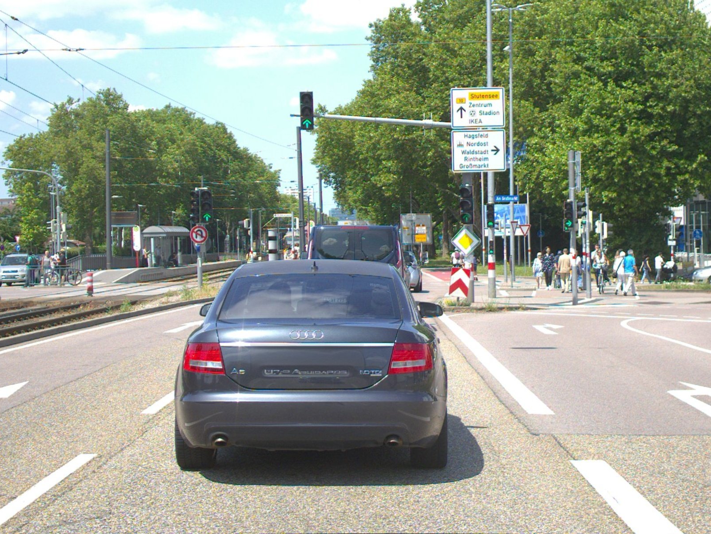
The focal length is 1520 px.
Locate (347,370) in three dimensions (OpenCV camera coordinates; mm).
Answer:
(-51, 634, 9412)

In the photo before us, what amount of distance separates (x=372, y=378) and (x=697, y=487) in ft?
7.46

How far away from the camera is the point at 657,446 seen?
11810mm

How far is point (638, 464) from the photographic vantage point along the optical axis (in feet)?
35.3

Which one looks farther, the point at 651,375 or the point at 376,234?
the point at 376,234

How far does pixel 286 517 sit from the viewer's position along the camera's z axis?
873 cm

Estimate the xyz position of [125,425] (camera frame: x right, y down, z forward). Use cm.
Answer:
(-196, 134, 1303)

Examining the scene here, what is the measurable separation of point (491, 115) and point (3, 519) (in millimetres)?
36430

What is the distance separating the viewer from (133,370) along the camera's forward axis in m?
18.9

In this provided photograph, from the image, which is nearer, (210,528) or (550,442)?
(210,528)

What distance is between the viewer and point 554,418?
13.7 m

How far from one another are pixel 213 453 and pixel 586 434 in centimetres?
414

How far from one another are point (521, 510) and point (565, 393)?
23.8ft

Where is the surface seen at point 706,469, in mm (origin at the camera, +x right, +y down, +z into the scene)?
(2421, 1384, 10467)

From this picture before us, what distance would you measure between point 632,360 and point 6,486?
41.4 feet

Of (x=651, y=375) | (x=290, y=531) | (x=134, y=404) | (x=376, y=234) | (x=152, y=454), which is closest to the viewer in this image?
(x=290, y=531)

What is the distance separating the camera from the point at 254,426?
926 centimetres

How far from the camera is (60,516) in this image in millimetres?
8579

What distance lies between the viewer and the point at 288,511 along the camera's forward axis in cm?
882

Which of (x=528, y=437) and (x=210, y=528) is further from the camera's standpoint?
(x=528, y=437)

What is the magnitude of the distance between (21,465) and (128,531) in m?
2.67

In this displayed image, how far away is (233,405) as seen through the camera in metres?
9.30

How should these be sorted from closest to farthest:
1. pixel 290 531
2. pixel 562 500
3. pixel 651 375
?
pixel 290 531 → pixel 562 500 → pixel 651 375
